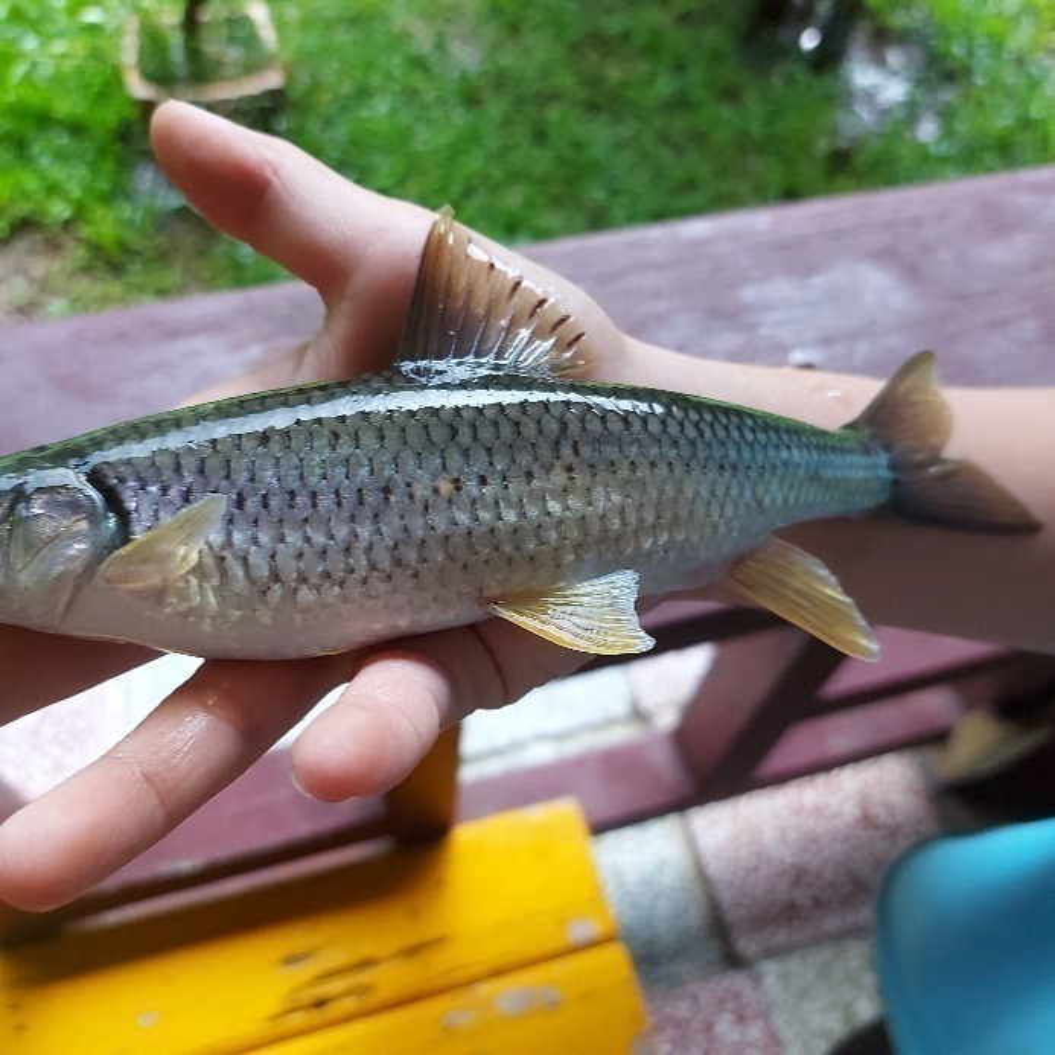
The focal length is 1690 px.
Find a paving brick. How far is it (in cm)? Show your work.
Position in the image: (810, 851)
Endpoints: (719, 906), (923, 784)
Size in the image = √((923 − 719)² + (906 − 784)²) = 238 px
Real size ≈ 16.0 cm
Distance from the camera = focal length × real size / size in the image = 1690 × 16.0 / 238 = 113.6 cm
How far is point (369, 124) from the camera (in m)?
1.49
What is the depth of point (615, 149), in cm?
154.7
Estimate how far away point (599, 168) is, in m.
1.53
